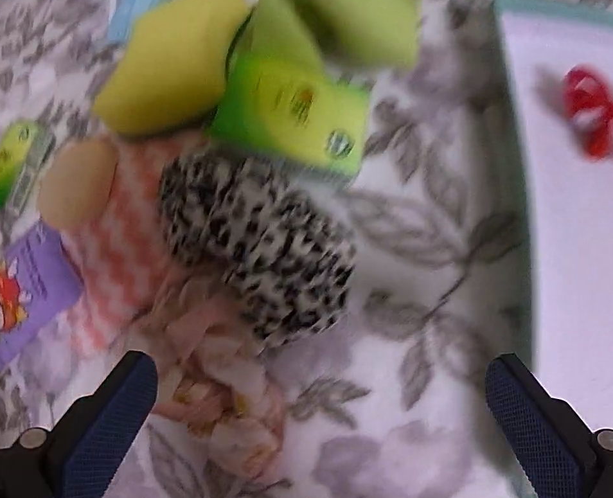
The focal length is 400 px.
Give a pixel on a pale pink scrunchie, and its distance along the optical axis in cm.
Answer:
(220, 396), 15.0 cm

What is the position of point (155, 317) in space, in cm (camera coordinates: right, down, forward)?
(-6.5, 2.9, 15.9)

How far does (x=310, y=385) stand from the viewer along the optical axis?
0.16 meters

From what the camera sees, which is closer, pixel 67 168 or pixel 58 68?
pixel 67 168

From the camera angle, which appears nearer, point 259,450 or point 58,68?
point 259,450

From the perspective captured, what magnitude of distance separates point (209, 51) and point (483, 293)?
0.17 metres

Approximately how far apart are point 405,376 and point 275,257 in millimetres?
74

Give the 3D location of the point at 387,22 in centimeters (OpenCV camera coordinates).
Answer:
(3.0, -8.4, 12.8)

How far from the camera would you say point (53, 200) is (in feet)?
0.55

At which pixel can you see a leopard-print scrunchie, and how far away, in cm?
(259, 236), 14.1 cm

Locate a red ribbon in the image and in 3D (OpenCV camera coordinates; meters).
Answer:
[599,114], at (0.133, -0.061, 0.136)

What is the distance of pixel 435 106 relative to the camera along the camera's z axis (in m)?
0.18

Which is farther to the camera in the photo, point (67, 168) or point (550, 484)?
point (67, 168)

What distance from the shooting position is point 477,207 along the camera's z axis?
0.536 ft

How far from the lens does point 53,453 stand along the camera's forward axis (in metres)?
0.06

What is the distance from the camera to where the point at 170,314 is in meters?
0.16

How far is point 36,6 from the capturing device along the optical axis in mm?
312

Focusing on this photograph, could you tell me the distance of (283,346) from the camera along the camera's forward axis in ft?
0.56

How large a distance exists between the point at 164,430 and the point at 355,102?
0.18m

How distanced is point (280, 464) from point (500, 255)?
13.3cm
